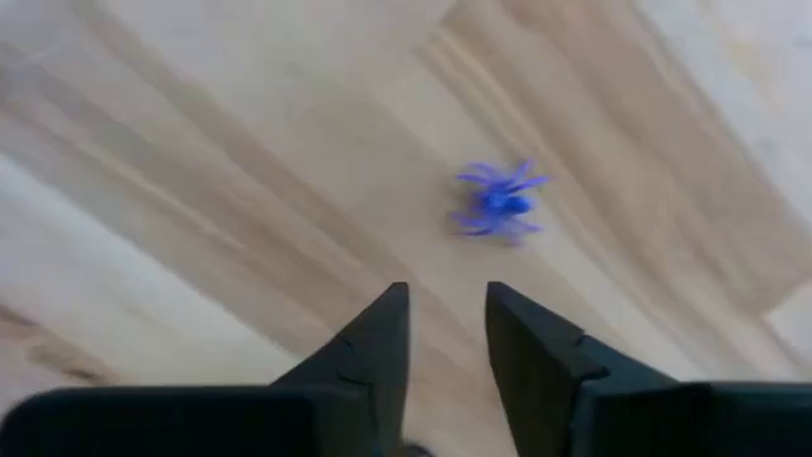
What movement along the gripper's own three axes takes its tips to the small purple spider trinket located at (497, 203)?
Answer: 1.8 centimetres to the right, 1.4 centimetres up and 4.0 centimetres forward in the hand's frame.
